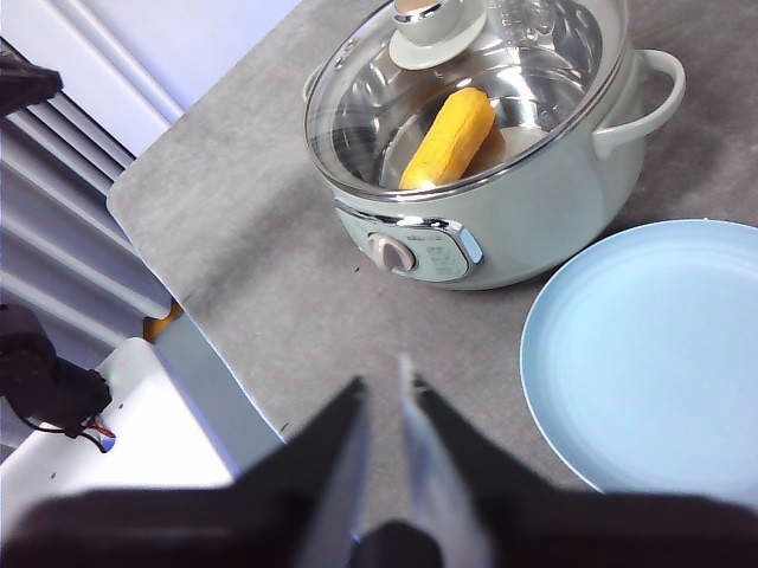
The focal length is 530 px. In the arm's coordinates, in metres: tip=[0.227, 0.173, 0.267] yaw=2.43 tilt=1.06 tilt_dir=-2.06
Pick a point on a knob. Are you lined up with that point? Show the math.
Knob: pixel (391, 255)
Going straight down, the gripper lands at: (536, 562)
Error right in the image ≈ -0.060 m
Error up in the image ≈ 0.186 m
Image right, in the arm's axes = (cos(yaw), sin(yaw)) = (cos(2.43), sin(2.43)) = (-0.757, 0.653)
Image up, in the arm's axes = (-sin(yaw), cos(yaw)) = (-0.653, -0.757)
Move = error right × image right + error up × image up = -0.060 × (-0.757, 0.653) + 0.186 × (-0.653, -0.757) = (-0.076, -0.180) m
Target = tip + move = (0.227, 0.173) + (-0.076, -0.180) = (0.151, -0.007) m
Length of the move = √((-0.076)² + (-0.180)²) = 0.195 m
Lined up (within 0.02 m)? 0.195 ≥ 0.02, so no
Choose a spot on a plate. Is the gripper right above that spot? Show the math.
Plate: pixel (641, 336)
Going straight down, the gripper lands at: (536, 562)
Error right in the image ≈ 0.093 m
Error up in the image ≈ 0.130 m
Image right, in the arm's axes = (cos(yaw), sin(yaw)) = (cos(2.43), sin(2.43)) = (-0.757, 0.653)
Image up, in the arm's axes = (-sin(yaw), cos(yaw)) = (-0.653, -0.757)
Move = error right × image right + error up × image up = 0.093 × (-0.757, 0.653) + 0.130 × (-0.653, -0.757) = (-0.155, -0.038) m
Target = tip + move = (0.227, 0.173) + (-0.155, -0.038) = (0.072, 0.135) m
Length of the move = √((-0.155)² + (-0.038)²) = 0.160 m
Lined up (within 0.02 m)? 0.160 ≥ 0.02, so no
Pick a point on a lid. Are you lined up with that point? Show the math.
Lid: pixel (543, 58)
Going straight down, the gripper lands at: (536, 562)
Error right in the image ≈ 0.074 m
Error up in the image ≈ 0.348 m
Image right, in the arm's axes = (cos(yaw), sin(yaw)) = (cos(2.43), sin(2.43)) = (-0.757, 0.653)
Image up, in the arm's axes = (-sin(yaw), cos(yaw)) = (-0.653, -0.757)
Move = error right × image right + error up × image up = 0.074 × (-0.757, 0.653) + 0.348 × (-0.653, -0.757) = (-0.283, -0.215) m
Target = tip + move = (0.227, 0.173) + (-0.283, -0.215) = (-0.056, -0.042) m
Length of the move = √((-0.283)² + (-0.215)²) = 0.355 m
Lined up (within 0.02 m)? 0.355 ≥ 0.02, so no
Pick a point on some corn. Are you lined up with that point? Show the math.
Corn: pixel (458, 130)
Going straight down, the gripper lands at: (536, 562)
Error right in the image ≈ 0.000 m
Error up in the image ≈ 0.289 m
Image right, in the arm's axes = (cos(yaw), sin(yaw)) = (cos(2.43), sin(2.43)) = (-0.757, 0.653)
Image up, in the arm's axes = (-sin(yaw), cos(yaw)) = (-0.653, -0.757)
Move = error right × image right + error up × image up = 0.000 × (-0.757, 0.653) + 0.289 × (-0.653, -0.757) = (-0.189, -0.219) m
Target = tip + move = (0.227, 0.173) + (-0.189, -0.219) = (0.038, -0.046) m
Length of the move = √((-0.189)² + (-0.219)²) = 0.289 m
Lined up (within 0.02 m)? 0.289 ≥ 0.02, so no
